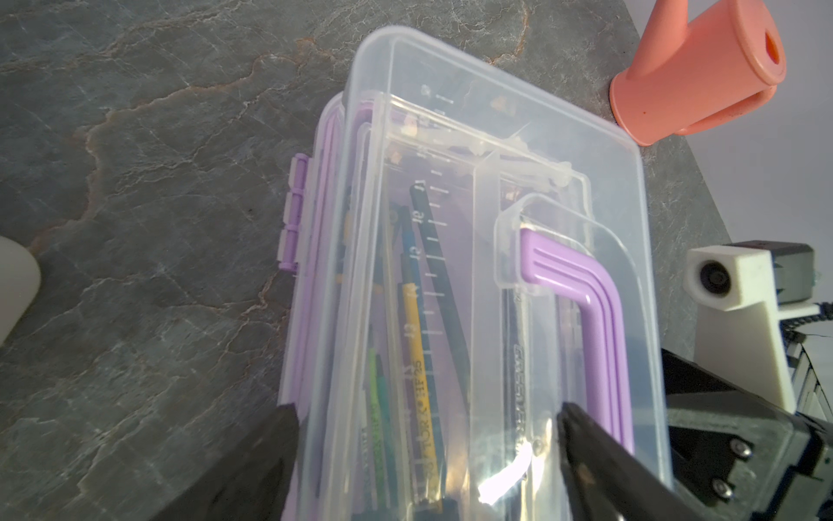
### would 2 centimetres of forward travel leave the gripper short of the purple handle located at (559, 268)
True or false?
true

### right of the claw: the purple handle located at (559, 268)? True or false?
true

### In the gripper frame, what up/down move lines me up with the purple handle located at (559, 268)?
3.4 centimetres up

